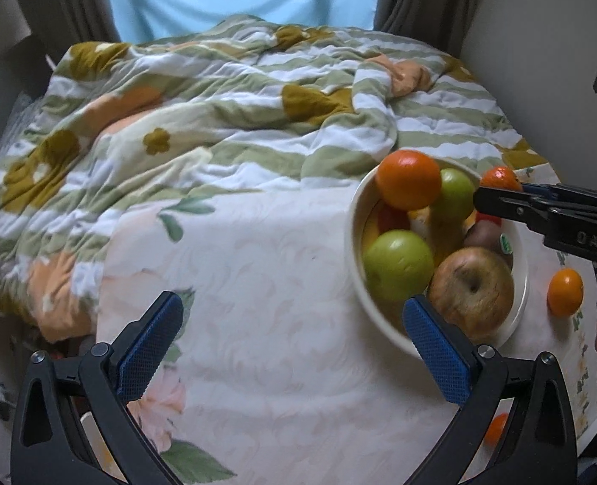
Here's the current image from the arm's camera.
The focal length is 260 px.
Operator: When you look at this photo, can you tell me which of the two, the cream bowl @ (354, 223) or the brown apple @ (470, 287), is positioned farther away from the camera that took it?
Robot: The cream bowl
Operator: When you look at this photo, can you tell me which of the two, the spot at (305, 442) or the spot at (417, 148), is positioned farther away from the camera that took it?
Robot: The spot at (417, 148)
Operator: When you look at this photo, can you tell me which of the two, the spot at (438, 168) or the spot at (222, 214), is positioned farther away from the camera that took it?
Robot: The spot at (222, 214)
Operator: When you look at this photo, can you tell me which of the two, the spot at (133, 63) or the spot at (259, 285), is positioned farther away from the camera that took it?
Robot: The spot at (133, 63)
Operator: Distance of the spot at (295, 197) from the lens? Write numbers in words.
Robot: Twenty-six centimetres
